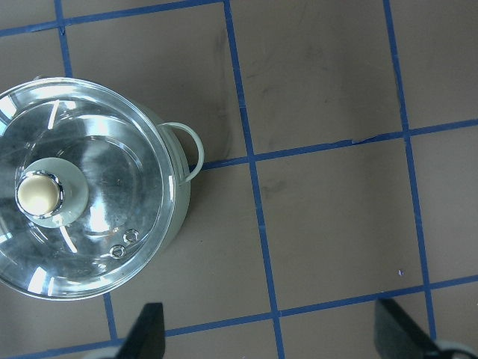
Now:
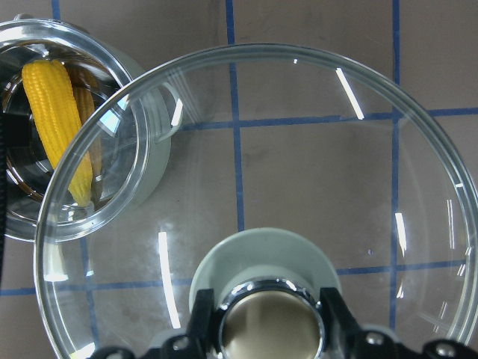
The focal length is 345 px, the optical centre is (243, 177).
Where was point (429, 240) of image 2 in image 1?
[458, 254]
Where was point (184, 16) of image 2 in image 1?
[191, 62]
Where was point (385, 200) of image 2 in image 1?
[408, 218]
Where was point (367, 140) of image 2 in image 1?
[382, 160]
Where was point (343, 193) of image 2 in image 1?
[365, 215]
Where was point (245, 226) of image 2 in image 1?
[271, 261]
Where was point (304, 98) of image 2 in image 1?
[315, 126]
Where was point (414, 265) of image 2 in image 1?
[448, 281]
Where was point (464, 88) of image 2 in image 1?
[467, 101]
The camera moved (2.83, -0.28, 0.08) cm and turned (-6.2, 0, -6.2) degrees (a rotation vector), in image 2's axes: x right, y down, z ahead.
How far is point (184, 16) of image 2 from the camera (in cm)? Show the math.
In image 1: (191, 62)
Lens distortion: small
With the camera's turn undone = (191, 62) rotated by (6.2, 0, 6.2) degrees = (204, 14)
Disparity in x = 204 - 184 = 20 px
Pixels from centre = 204 - 243 = -39 px
Depth = (focal length · move right - pixels from centre · move ahead) / disparity = (345 · 2.83 - (-39) · 0.08) / 20 = (976.35 - (-3.12)) / 20 = 979.47 / 20 = 49.0 cm
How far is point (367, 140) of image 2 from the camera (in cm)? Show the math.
In image 1: (382, 160)
Lens distortion: small
With the camera's turn undone = (382, 160) rotated by (6.2, 0, 6.2) degrees = (386, 138)
Disparity in x = 386 - 367 = 19 px
Pixels from centre = 386 - 243 = 143 px
Depth = (focal length · move right - pixels from centre · move ahead) / disparity = (345 · 2.83 - 143 · 0.08) / 19 = (976.35 - 11.44) / 19 = 964.91 / 19 = 50.8 cm
